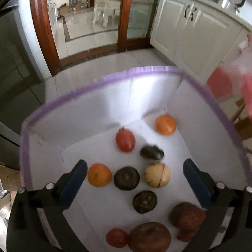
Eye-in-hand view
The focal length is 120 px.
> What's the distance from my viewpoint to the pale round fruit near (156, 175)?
15.9 cm
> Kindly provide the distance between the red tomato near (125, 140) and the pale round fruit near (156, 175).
7.5 cm
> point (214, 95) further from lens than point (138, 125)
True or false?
false
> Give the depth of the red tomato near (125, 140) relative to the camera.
19.3 cm
